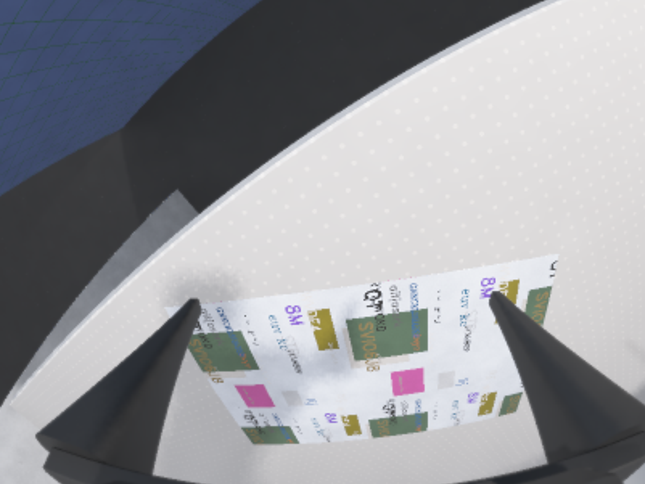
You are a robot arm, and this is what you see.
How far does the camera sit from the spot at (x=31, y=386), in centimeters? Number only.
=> 35.5
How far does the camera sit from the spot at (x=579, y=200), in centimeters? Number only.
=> 19.4
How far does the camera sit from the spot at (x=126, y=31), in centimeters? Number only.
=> 49.9
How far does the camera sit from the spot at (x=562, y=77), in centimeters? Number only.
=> 15.7
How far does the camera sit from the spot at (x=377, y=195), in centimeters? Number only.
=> 20.2
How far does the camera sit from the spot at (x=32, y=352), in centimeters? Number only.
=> 181.8
